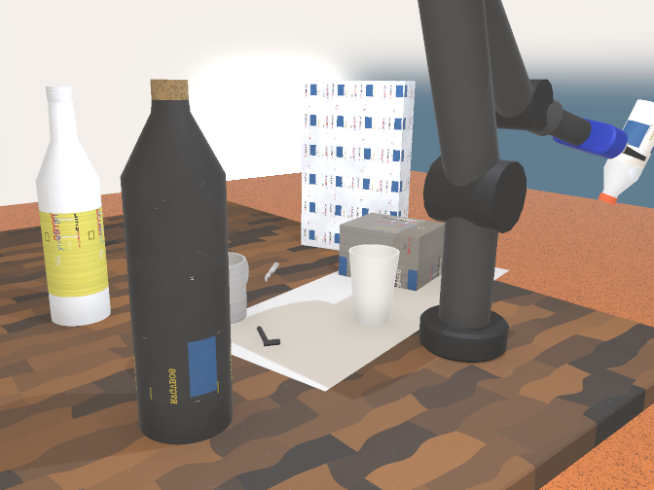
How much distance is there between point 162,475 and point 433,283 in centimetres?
57.9

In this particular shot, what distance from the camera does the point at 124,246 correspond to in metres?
1.136

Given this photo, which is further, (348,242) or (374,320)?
(348,242)

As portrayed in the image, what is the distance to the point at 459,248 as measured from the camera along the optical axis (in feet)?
2.236

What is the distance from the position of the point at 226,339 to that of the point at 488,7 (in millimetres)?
428

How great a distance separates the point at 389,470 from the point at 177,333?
20.9 centimetres

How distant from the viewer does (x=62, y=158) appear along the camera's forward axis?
2.373 feet

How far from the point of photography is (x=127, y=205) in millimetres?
480

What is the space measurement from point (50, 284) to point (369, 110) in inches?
23.10

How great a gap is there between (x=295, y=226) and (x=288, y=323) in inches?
21.45

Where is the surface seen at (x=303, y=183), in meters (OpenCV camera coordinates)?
(-0.045, -0.117, 1.132)

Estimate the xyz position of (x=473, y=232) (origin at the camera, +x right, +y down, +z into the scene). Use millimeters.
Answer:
(162, -13, 671)

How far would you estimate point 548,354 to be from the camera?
2.360 feet

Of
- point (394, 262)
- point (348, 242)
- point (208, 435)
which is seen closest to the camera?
point (208, 435)

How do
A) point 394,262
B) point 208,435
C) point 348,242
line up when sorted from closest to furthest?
point 208,435 → point 394,262 → point 348,242

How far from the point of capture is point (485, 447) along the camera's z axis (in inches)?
21.01

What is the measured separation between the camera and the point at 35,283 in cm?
92.4

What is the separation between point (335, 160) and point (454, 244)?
17.87 inches

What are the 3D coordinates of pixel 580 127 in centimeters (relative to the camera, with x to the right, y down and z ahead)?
(41.5, -19.2, 99.8)

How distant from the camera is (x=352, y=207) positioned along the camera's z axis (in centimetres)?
109.8

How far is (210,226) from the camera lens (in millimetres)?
489

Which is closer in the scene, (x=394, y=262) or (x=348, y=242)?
(x=394, y=262)
